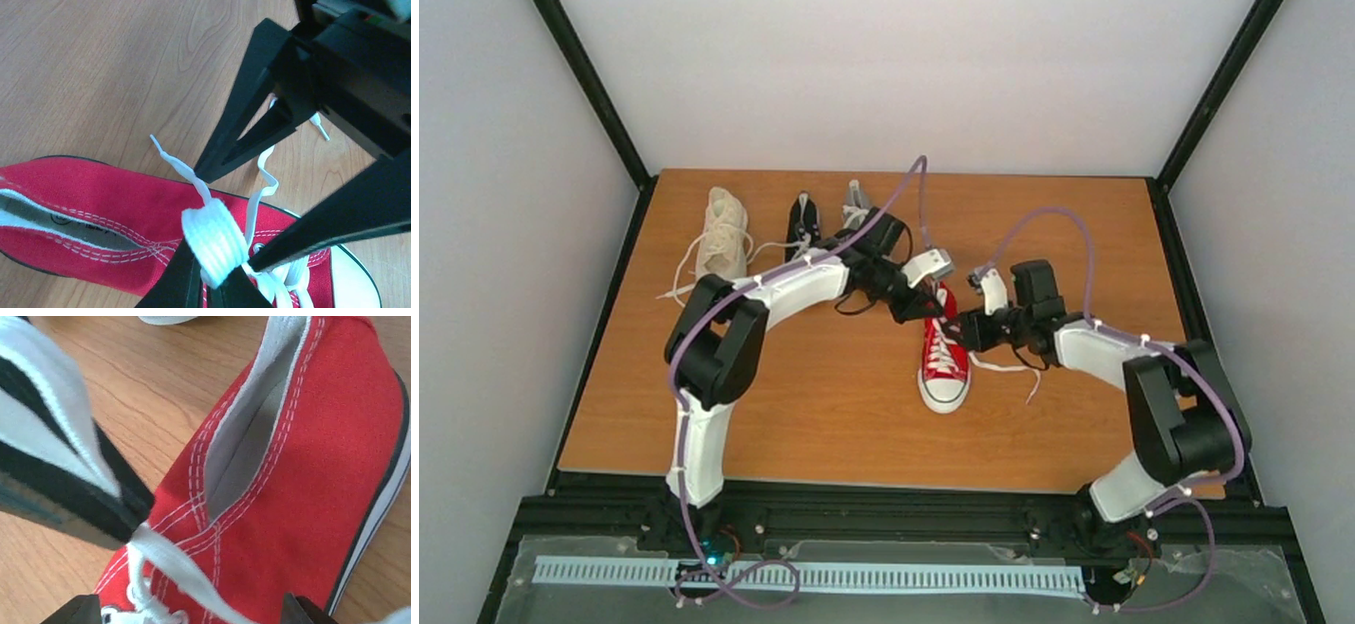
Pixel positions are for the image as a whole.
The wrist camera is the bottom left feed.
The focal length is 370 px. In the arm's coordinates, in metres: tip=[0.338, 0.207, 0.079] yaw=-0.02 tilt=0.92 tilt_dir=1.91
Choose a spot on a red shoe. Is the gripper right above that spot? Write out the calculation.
Red shoe: at (308, 476)
Spot straight below the gripper: (228, 621)
Error right in the picture ≈ 0.030 m
Error up in the picture ≈ 0.045 m
Picture right, in the arm's axes = (cos(yaw), sin(yaw)) = (cos(-0.02), sin(-0.02)) = (1.000, -0.020)
Picture up, in the arm's axes = (-sin(yaw), cos(yaw)) = (0.020, 1.000)
Move = error right × picture right + error up × picture up = 0.030 × (1.000, -0.020) + 0.045 × (0.020, 1.000) = (0.031, 0.044) m
Target = tip + move = (0.338, 0.207) + (0.031, 0.044) = (0.369, 0.251) m
Length of the move = √(0.031² + 0.044²) = 0.054 m
Lined up (within 0.02 m)? 0.054 ≥ 0.02, so no
